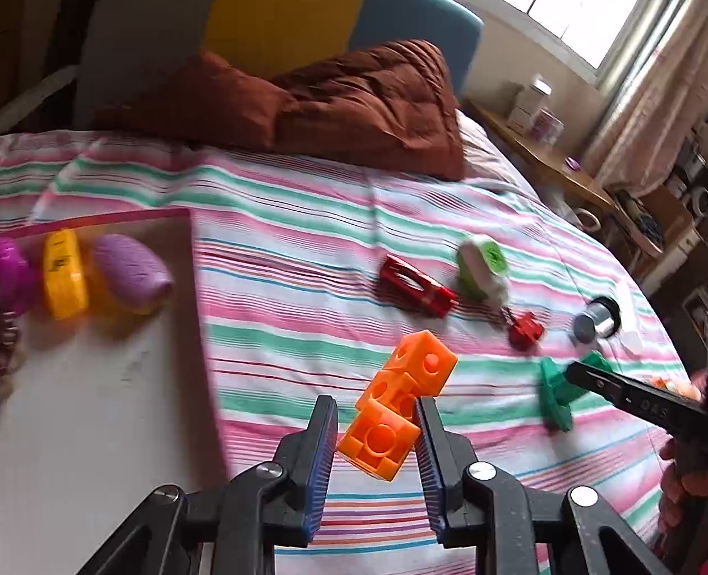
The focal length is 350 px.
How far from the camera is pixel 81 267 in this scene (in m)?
0.171

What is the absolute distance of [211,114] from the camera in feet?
1.065

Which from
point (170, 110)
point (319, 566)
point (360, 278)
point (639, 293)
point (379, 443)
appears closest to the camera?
point (379, 443)

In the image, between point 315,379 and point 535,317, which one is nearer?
point 315,379

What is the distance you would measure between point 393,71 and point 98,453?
0.626m

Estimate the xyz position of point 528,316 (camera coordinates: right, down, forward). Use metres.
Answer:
(0.177, 0.028, 0.318)

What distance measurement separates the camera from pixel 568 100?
120.4 cm

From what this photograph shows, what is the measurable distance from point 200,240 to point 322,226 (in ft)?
0.372

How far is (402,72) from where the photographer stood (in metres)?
0.505

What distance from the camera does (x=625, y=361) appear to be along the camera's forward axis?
359 mm

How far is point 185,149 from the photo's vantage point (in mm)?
340

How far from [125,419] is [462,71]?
1089 mm

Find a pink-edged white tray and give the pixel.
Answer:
(74, 415)

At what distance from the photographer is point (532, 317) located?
32.0 cm

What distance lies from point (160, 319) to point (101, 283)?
0.047m

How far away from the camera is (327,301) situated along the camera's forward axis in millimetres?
255

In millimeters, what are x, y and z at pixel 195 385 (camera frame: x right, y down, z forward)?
(-89, 53, 172)

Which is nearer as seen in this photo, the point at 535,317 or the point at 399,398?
the point at 399,398
